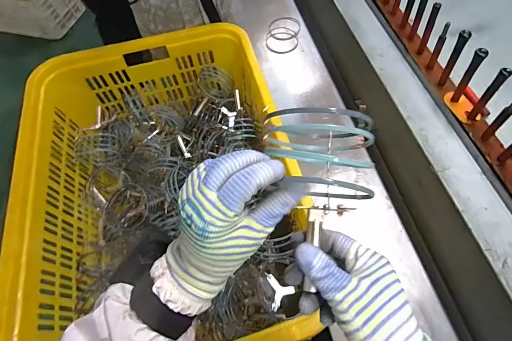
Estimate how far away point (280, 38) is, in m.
1.125
